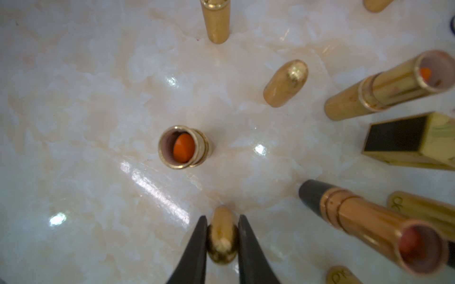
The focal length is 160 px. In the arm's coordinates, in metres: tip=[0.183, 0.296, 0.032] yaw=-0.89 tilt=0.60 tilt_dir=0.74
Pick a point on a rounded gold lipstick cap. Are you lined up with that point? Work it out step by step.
Rounded gold lipstick cap: pixel (222, 236)
Spot straight below the gripper: (223, 226)
Error right in the picture: about 0.000 m
Error up in the picture: about 0.004 m
Picture right, in the arm's axes = (cos(yaw), sin(yaw)) = (cos(-0.89), sin(-0.89)) = (0.629, -0.777)
Picture up, in the arm's axes = (-sin(yaw), cos(yaw)) = (0.777, 0.629)
Move = error right * picture right + error up * picture up = 0.000 * (0.629, -0.777) + 0.004 * (0.777, 0.629) = (0.003, 0.003) m
Goal = tip + move = (0.183, 0.296) + (0.003, 0.003) = (0.186, 0.299) m
Length of the move = sqrt(0.003^2 + 0.003^2) = 0.004 m
Lined up (within 0.02 m)? 0.004 < 0.02, so yes
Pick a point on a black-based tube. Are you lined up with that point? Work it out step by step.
Black-based tube: pixel (369, 221)
Spot straight below the gripper: (223, 226)
Error right in the picture: about 0.057 m
Error up in the picture: about 0.015 m
Picture right, in the arm's axes = (cos(yaw), sin(yaw)) = (cos(-0.89), sin(-0.89)) = (0.629, -0.777)
Picture up, in the arm's axes = (-sin(yaw), cos(yaw)) = (0.777, 0.629)
Move = error right * picture right + error up * picture up = 0.057 * (0.629, -0.777) + 0.015 * (0.777, 0.629) = (0.048, -0.035) m
Goal = tip + move = (0.183, 0.296) + (0.048, -0.035) = (0.231, 0.261) m
Length of the move = sqrt(0.048^2 + (-0.035)^2) = 0.059 m
Lined up (within 0.02 m)? 0.059 >= 0.02, so no
